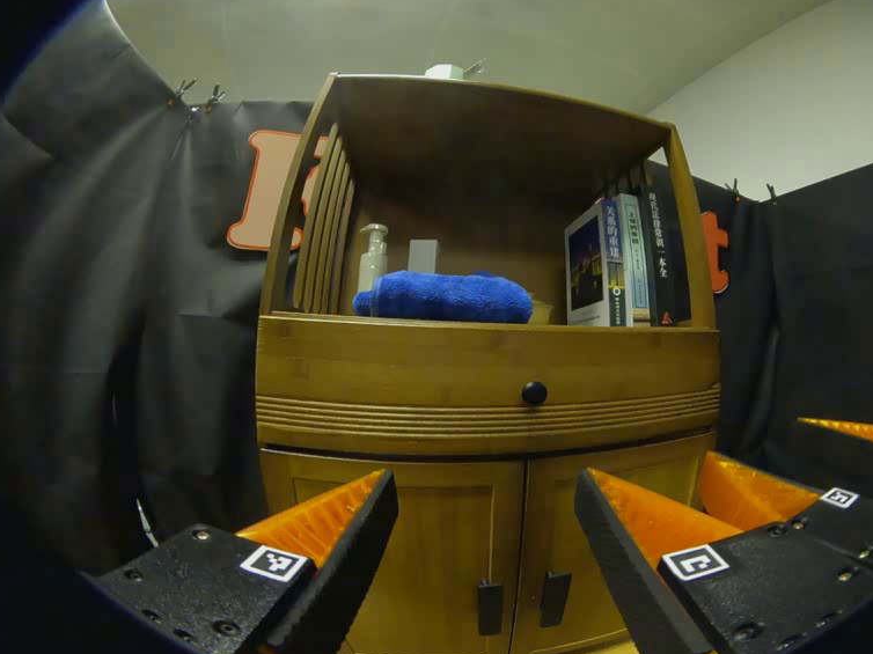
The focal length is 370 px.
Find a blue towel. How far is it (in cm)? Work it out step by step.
Location: (482, 296)
Edge pixels: (376, 293), (530, 299)
Span in the image = sqrt((530 - 376)^2 + (299 - 293)^2) = 154 px
True span: about 16.4 cm
Distance from the camera = focal length * true span / span in the image = 370 * 16.4 / 154 = 39.4 cm
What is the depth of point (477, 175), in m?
0.73
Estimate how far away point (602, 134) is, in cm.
57.3
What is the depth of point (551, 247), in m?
0.78
